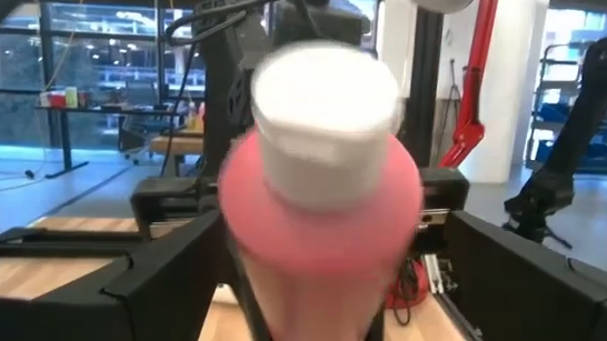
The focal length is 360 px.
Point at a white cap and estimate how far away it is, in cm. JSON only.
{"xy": [325, 106], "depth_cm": 6.4}
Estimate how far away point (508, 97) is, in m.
4.107
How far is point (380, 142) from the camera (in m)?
0.065
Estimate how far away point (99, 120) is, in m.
4.152
